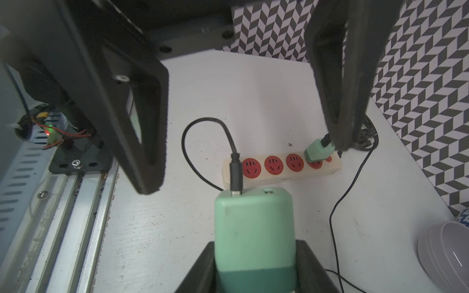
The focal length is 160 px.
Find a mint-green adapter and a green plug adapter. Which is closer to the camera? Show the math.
Mint-green adapter: pixel (316, 154), depth ≈ 31.0 cm
Green plug adapter: pixel (254, 227), depth ≈ 7.5 cm
Comparison: 7.5 < 31.0
Answer: green plug adapter
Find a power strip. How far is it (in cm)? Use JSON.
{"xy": [276, 168], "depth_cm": 30.3}
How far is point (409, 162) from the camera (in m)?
0.46
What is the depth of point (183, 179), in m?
0.28
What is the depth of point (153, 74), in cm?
8.6
